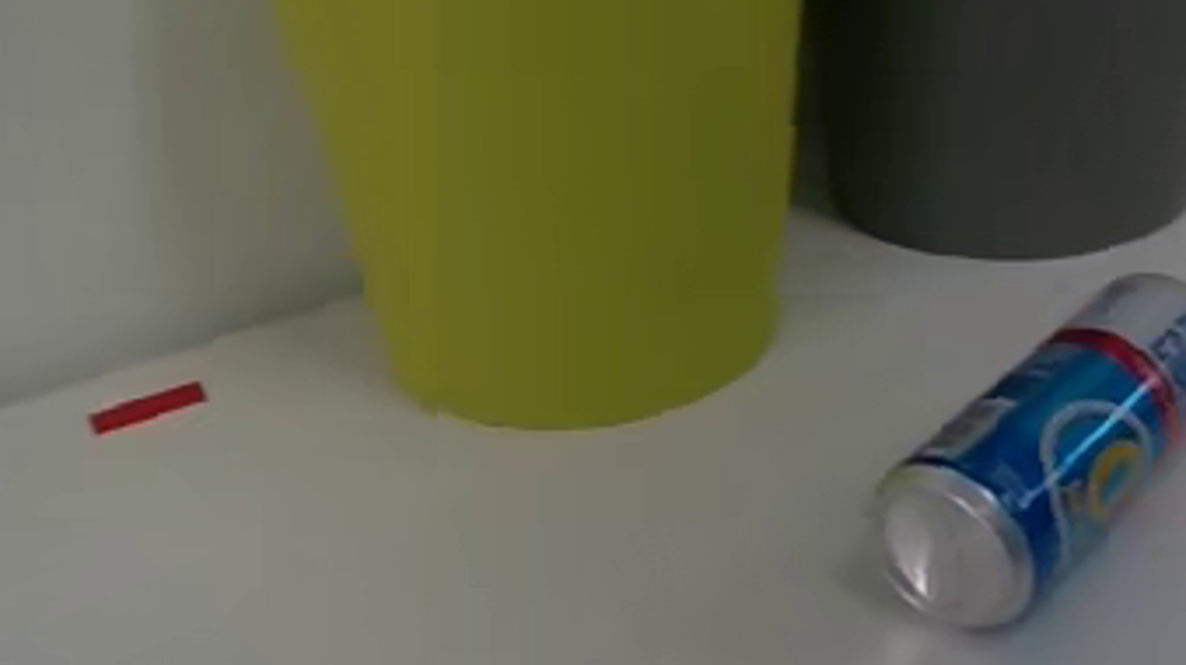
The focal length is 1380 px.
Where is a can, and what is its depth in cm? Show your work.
Pixel: (1033, 474)
Edge pixels: (997, 382), (1119, 513)
Size in the image = √((1119 − 997)² + (513 − 382)²) = 179 px
Actual size ≈ 5.1 cm
Depth = focal length × actual size / size in the image = 1380 × 5.1 / 179 = 39.3 cm
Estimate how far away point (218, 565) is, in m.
0.469
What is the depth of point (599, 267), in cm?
46.2
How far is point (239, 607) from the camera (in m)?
0.447
